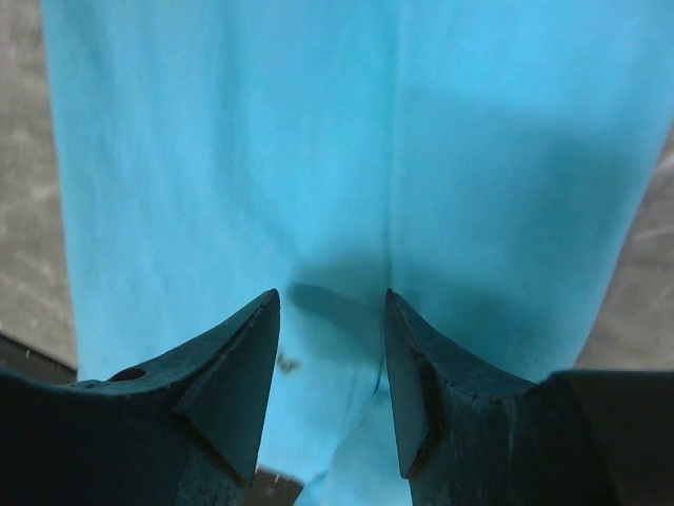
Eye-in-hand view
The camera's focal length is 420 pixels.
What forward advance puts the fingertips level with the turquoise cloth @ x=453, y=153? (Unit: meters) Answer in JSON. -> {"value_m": 0.027}
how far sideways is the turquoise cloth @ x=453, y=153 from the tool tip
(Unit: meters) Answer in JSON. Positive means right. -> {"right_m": 0.039}
